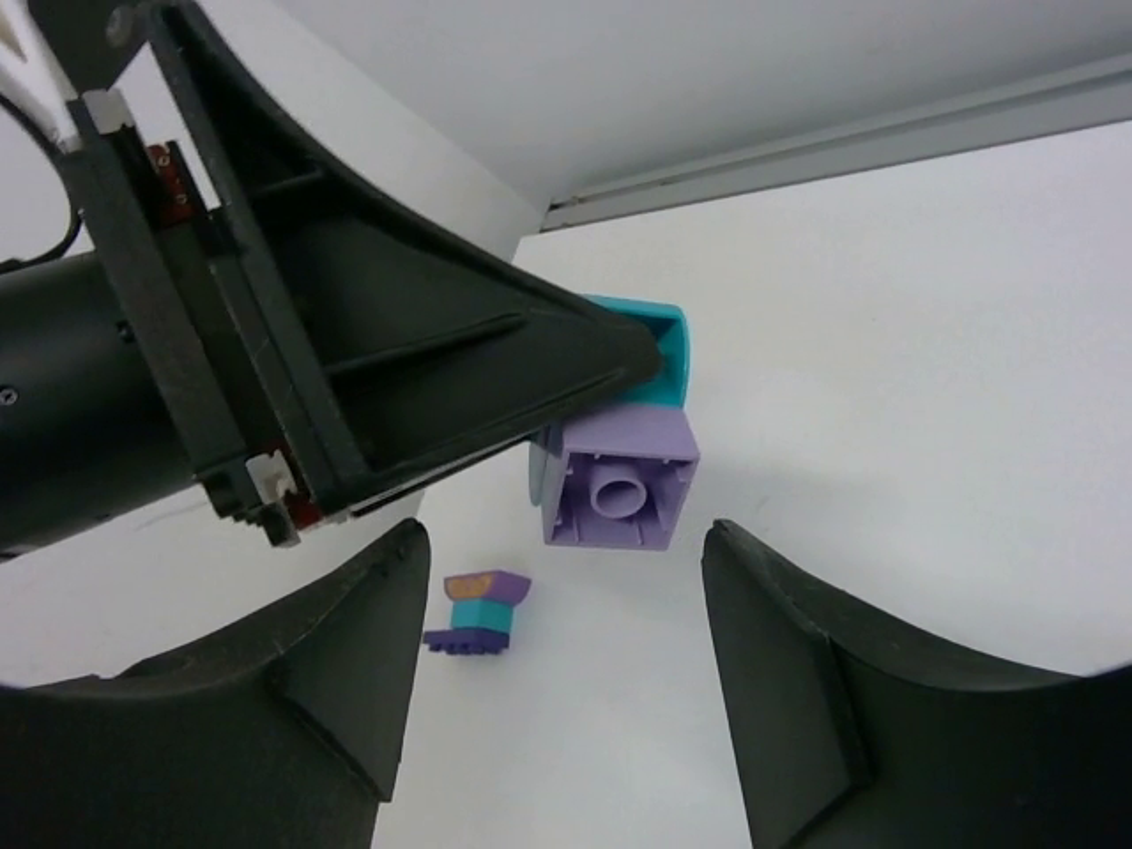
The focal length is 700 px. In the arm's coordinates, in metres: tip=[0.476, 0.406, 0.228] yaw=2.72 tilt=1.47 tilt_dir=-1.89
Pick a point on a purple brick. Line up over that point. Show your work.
Purple brick: pixel (623, 460)
Where the gripper would land: (565, 538)
Gap right in the image ~ 0.006 m
Gap up in the image ~ 0.023 m
Image right, in the arm's axes = (cos(yaw), sin(yaw)) = (cos(2.72), sin(2.72)) = (-0.912, 0.409)
Image up, in the arm's axes = (-sin(yaw), cos(yaw)) = (-0.409, -0.912)
Move = gap right * image right + gap up * image up = 0.006 * (-0.912, 0.409) + 0.023 * (-0.409, -0.912) = (-0.015, -0.019) m
Target = tip + move = (0.476, 0.406) + (-0.015, -0.019) = (0.461, 0.387) m
Length of the move = sqrt((-0.015)**2 + (-0.019)**2) = 0.024 m
Lined up to begin with (within 0.02 m)? 0.024 >= 0.02, so no
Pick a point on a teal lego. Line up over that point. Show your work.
Teal lego: pixel (665, 319)
Where the gripper would land: (565, 538)
Gap right in the image ~ 0.021 m
Gap up in the image ~ 0.060 m
Image right, in the arm's axes = (cos(yaw), sin(yaw)) = (cos(2.72), sin(2.72)) = (-0.912, 0.409)
Image up, in the arm's axes = (-sin(yaw), cos(yaw)) = (-0.409, -0.912)
Move = gap right * image right + gap up * image up = 0.021 * (-0.912, 0.409) + 0.060 * (-0.409, -0.912) = (-0.044, -0.046) m
Target = tip + move = (0.476, 0.406) + (-0.044, -0.046) = (0.432, 0.360) m
Length of the move = sqrt((-0.044)**2 + (-0.046)**2) = 0.064 m
Lined up to begin with (within 0.02 m)? 0.064 >= 0.02, so no
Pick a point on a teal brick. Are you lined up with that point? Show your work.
Teal brick: pixel (478, 611)
Where the gripper would land: (565, 538)
Gap right in the image ~ -0.275 m
Gap up in the image ~ 0.099 m, ignoring height (the point only appears below the landing spot because of the viewpoint)
Image right, in the arm's axes = (cos(yaw), sin(yaw)) = (cos(2.72), sin(2.72)) = (-0.912, 0.409)
Image up, in the arm's axes = (-sin(yaw), cos(yaw)) = (-0.409, -0.912)
Move = gap right * image right + gap up * image up = -0.275 * (-0.912, 0.409) + 0.099 * (-0.409, -0.912) = (0.210, -0.203) m
Target = tip + move = (0.476, 0.406) + (0.210, -0.203) = (0.686, 0.203) m
Length of the move = sqrt(0.210**2 + (-0.203)**2) = 0.292 m
Lined up (within 0.02 m)? 0.292 >= 0.02, so no
